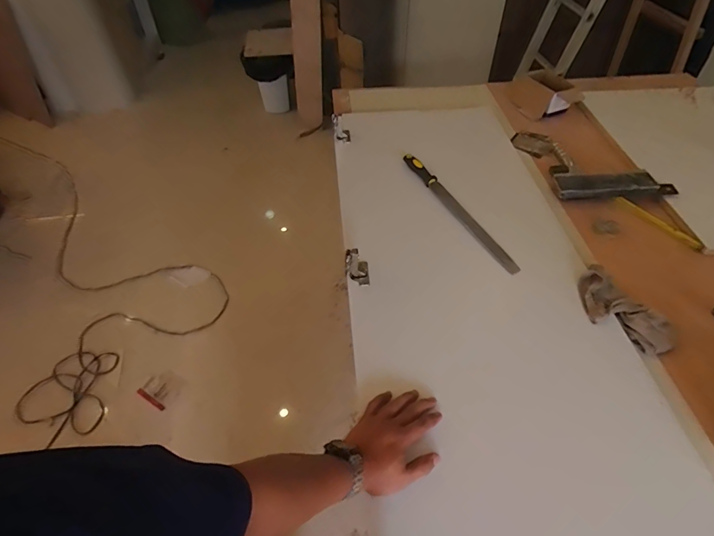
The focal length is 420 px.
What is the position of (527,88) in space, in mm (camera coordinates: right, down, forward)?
(517, -547, 1275)

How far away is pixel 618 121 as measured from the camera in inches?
46.28

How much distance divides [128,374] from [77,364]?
21.1 centimetres

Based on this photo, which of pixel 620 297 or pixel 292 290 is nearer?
pixel 620 297

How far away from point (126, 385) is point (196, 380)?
259 mm

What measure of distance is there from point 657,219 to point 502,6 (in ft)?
6.21

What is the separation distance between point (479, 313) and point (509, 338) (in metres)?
0.07

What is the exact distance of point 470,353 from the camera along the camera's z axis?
0.78 meters

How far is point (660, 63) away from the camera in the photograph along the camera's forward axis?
2.16 metres

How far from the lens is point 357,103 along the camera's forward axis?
1.30 m

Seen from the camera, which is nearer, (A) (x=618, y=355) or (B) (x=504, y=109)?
(A) (x=618, y=355)

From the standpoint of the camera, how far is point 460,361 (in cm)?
78.3

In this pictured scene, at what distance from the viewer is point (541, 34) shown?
87.20 inches

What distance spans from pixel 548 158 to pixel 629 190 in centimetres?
20.9

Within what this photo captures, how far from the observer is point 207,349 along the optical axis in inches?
65.99

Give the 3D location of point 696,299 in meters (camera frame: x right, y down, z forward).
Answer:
(0.645, 0.060, 0.796)

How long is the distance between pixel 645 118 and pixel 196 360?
1.71 metres

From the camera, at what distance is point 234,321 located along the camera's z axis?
1.71m

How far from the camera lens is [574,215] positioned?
935 millimetres

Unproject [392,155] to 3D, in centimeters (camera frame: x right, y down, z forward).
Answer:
(8.8, -27.7, 103.5)

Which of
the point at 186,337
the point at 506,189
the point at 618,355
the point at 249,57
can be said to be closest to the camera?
the point at 618,355

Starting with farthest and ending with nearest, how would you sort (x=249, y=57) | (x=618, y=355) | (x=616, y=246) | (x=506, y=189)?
(x=249, y=57), (x=506, y=189), (x=616, y=246), (x=618, y=355)

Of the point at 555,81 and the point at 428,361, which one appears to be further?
the point at 555,81
